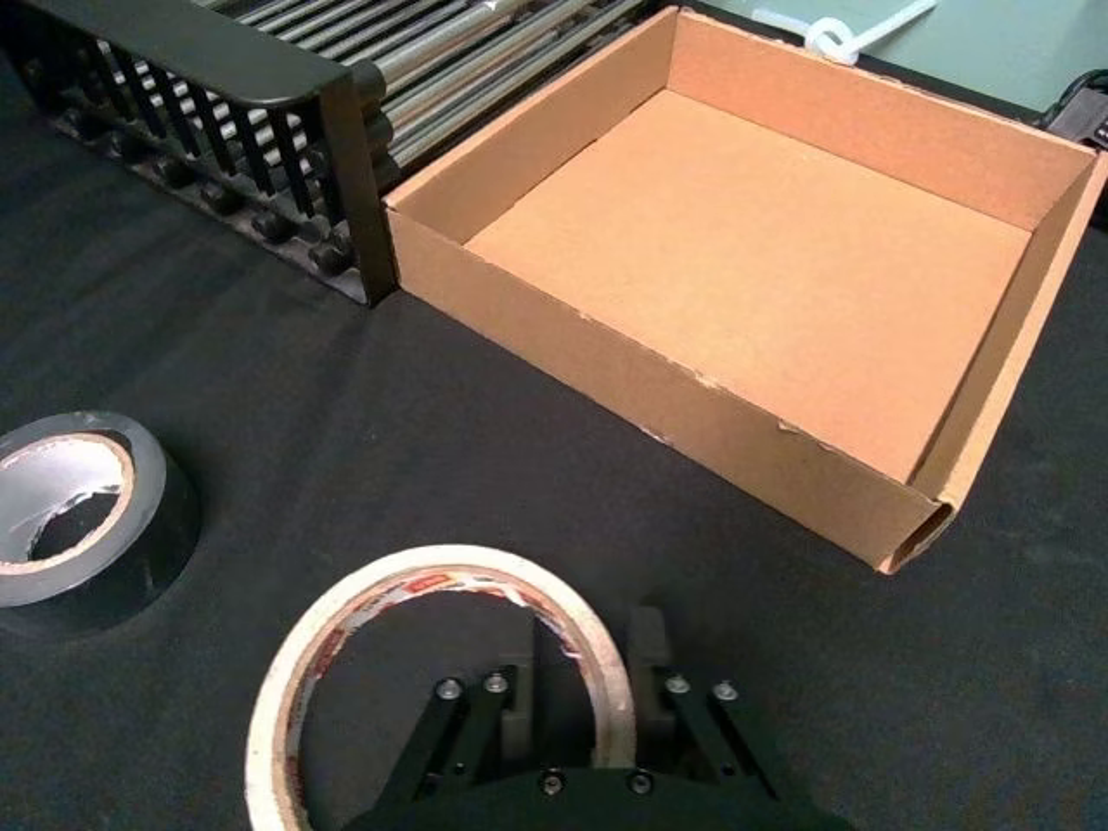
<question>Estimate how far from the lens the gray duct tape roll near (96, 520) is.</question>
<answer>roughly 20.4 centimetres</answer>
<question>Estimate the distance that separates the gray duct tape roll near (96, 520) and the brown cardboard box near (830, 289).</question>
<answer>roughly 26.8 centimetres</answer>
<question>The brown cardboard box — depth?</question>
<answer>roughly 26.9 centimetres</answer>
